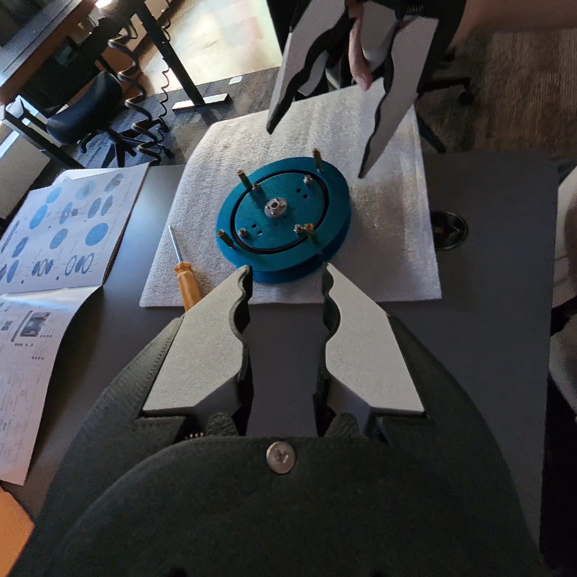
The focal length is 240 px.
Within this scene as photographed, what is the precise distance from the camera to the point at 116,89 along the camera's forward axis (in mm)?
1425

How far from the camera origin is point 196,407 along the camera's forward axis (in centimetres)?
6.3

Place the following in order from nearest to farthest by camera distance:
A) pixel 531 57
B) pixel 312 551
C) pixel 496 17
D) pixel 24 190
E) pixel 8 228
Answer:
pixel 312 551, pixel 496 17, pixel 8 228, pixel 531 57, pixel 24 190

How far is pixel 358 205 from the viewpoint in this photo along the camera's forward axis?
0.21 meters

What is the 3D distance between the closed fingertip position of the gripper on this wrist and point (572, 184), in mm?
212

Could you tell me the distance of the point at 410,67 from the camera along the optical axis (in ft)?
0.56

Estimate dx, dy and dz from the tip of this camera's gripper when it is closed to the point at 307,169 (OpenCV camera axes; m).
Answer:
(0.018, -0.092, 0.063)

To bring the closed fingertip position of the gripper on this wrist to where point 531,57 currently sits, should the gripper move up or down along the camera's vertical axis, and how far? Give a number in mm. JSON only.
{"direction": "up", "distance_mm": 972}

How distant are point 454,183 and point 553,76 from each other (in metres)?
1.44

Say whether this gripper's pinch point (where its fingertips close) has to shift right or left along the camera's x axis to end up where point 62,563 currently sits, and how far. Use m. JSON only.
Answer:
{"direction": "left", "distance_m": 0.035}

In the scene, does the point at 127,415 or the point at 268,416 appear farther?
the point at 268,416

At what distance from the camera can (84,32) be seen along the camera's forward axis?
1.12m

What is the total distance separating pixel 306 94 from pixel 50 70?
4.428 feet

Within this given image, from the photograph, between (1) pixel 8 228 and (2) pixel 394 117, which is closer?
(2) pixel 394 117

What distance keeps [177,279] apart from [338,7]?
243 millimetres

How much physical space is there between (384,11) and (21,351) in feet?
1.57

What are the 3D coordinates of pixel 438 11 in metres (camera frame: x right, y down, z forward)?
(0.098, -0.182, 0.159)

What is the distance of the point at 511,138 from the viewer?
936 millimetres

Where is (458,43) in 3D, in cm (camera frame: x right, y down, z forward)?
(85.2, -123.0, 121.3)

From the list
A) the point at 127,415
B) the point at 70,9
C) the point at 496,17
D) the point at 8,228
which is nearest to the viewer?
the point at 127,415

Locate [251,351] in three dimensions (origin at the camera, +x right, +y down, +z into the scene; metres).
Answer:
(-0.030, 0.051, 0.196)

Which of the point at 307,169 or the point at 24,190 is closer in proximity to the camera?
the point at 307,169

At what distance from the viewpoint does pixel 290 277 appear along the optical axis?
0.20 meters

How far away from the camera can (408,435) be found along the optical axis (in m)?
0.06

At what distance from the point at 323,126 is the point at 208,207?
158 mm

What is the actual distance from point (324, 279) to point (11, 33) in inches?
96.94

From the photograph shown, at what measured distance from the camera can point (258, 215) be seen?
0.21 meters
